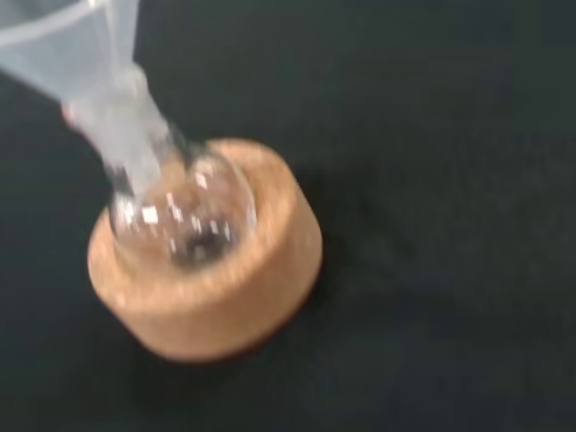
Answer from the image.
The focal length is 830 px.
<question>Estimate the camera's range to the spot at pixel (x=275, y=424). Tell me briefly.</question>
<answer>Somewhere near 0.266 m.</answer>
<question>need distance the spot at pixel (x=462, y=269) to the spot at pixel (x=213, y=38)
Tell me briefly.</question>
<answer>Best guess: 0.206 m.</answer>
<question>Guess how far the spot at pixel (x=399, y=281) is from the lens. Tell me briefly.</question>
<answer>0.284 m from the camera.</answer>
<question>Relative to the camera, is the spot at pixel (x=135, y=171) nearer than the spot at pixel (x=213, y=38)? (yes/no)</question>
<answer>Yes</answer>
